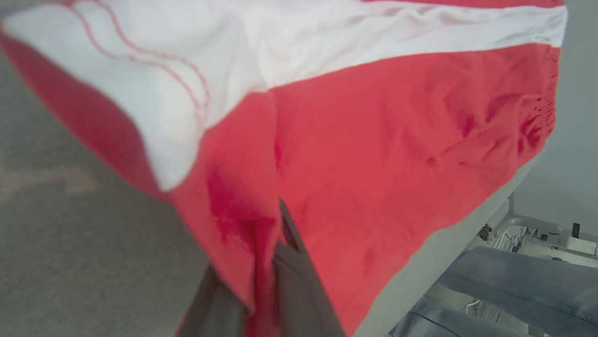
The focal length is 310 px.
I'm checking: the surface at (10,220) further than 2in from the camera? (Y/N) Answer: Y
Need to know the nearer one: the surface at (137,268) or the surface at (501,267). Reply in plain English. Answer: The surface at (137,268) is in front.
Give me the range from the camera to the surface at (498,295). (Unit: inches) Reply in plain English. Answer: Depth: 34.1in.
